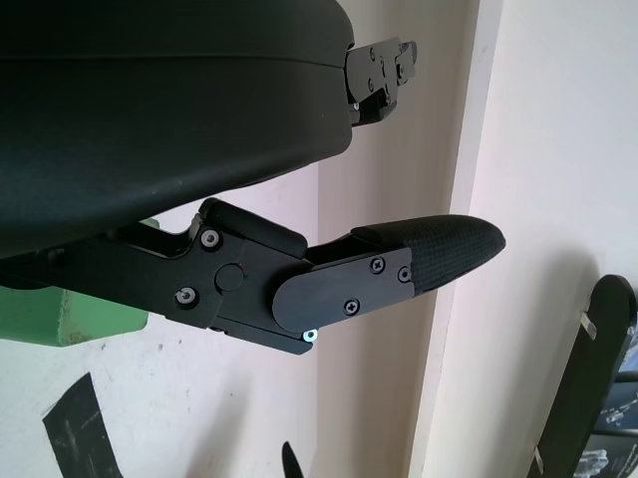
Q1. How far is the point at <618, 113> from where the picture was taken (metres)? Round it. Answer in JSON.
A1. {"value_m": 0.36}

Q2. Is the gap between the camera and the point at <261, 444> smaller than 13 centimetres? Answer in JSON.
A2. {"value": false}

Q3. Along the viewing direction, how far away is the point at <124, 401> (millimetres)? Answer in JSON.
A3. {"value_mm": 154}

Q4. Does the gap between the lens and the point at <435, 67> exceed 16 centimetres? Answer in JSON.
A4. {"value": true}

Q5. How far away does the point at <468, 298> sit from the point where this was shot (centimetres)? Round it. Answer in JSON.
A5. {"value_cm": 44}

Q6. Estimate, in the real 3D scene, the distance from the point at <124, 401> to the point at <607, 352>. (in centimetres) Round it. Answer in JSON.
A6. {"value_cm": 44}

